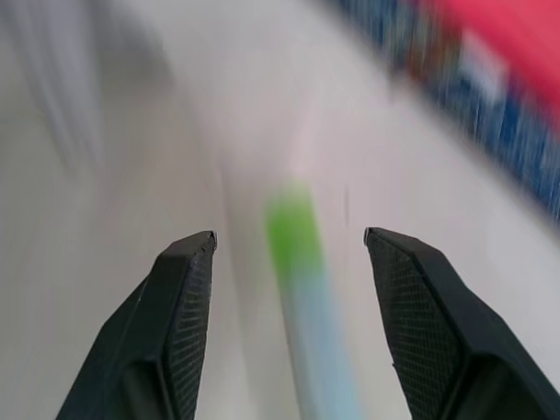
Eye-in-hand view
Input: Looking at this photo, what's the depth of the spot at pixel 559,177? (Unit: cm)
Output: 24.3
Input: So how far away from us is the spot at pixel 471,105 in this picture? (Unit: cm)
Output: 25.7
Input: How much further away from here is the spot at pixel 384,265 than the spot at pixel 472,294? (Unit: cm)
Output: 2.4
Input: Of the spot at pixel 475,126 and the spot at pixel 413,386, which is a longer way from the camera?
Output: spot at pixel 475,126
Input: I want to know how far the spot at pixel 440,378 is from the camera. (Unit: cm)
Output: 6.3
